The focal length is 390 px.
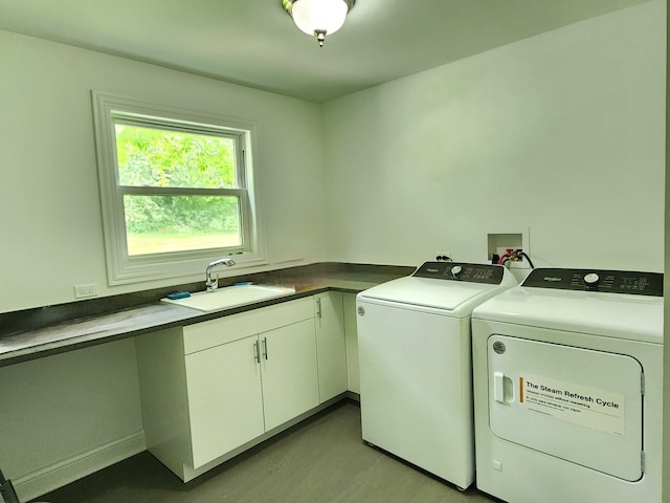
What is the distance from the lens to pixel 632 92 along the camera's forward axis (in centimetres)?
189

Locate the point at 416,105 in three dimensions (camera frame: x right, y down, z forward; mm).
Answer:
(569, -1025, 2703)

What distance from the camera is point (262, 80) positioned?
2.65 meters

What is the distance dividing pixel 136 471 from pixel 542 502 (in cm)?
207

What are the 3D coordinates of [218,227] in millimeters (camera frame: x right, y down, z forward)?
(-833, -168, 2748)

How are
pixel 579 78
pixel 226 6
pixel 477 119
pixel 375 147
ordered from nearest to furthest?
pixel 226 6 → pixel 579 78 → pixel 477 119 → pixel 375 147

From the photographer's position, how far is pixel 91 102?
2.08 m

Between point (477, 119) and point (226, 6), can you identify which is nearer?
point (226, 6)

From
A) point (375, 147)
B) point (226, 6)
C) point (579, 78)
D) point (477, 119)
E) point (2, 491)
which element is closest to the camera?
point (2, 491)

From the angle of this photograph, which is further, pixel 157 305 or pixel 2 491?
pixel 157 305

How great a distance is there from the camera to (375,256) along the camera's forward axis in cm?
306

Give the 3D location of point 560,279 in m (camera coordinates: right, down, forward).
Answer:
(1.19, 0.15, 2.03)

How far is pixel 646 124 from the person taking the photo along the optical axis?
1868 millimetres

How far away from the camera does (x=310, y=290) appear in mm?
2523

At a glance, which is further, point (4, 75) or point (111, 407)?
point (111, 407)

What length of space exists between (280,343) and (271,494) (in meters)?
0.78

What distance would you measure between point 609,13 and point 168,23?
2166 mm

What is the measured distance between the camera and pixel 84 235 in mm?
2088

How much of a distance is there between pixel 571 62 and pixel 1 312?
3133 millimetres

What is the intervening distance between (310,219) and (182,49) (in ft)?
5.13

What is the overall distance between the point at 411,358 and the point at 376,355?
9.4 inches

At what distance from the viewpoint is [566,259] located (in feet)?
7.02

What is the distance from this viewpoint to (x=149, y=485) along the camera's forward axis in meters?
2.02
